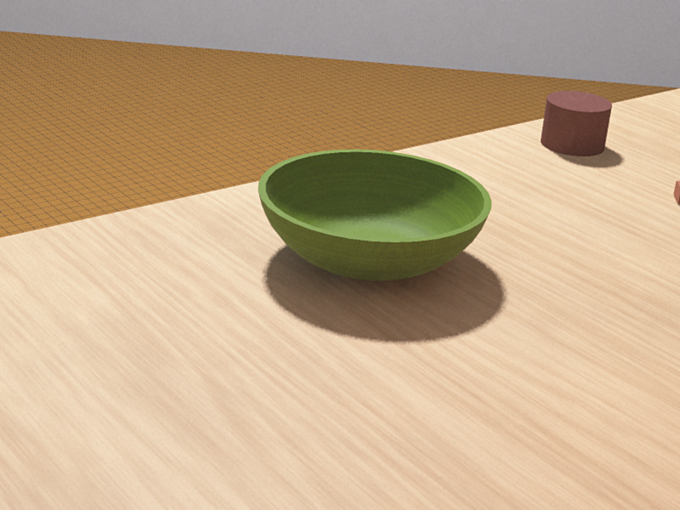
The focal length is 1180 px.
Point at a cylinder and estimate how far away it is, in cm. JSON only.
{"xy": [575, 123], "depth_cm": 60.9}
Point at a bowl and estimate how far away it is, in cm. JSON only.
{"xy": [373, 211], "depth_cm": 51.7}
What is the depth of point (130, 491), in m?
0.342
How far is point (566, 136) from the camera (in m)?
0.613
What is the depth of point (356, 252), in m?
0.441
